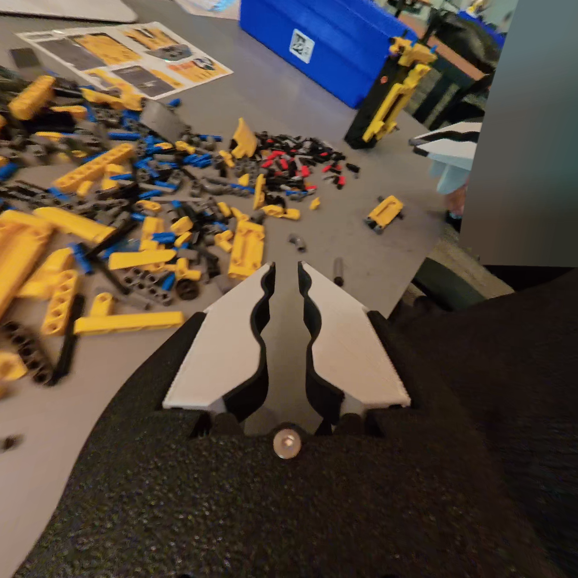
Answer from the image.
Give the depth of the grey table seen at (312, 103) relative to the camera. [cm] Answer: 40.1cm
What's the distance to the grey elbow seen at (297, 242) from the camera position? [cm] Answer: 22.5cm
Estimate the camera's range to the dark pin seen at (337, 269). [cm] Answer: 22.6cm
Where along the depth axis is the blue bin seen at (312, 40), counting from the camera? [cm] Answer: 40.7cm
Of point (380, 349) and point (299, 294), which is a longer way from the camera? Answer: Point (299, 294)
